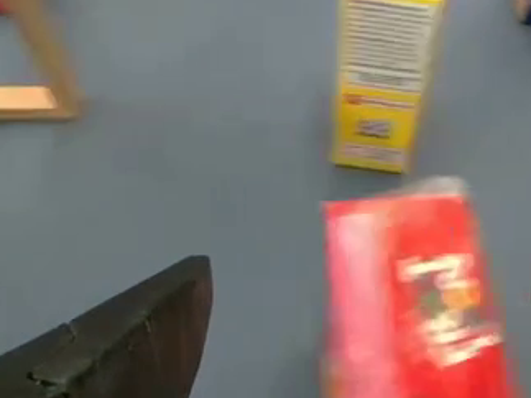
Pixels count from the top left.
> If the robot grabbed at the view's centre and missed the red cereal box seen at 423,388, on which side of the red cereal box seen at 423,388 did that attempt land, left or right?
Left.
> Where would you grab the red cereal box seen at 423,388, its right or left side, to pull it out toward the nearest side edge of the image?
Right.
